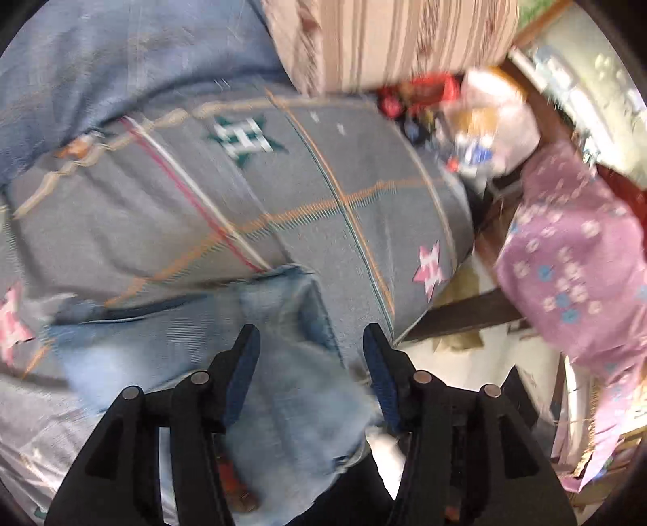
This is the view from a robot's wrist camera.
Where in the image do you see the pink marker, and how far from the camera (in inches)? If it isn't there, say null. null
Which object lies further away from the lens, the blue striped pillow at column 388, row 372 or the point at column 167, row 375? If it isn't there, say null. null
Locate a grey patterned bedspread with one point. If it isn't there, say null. column 243, row 202
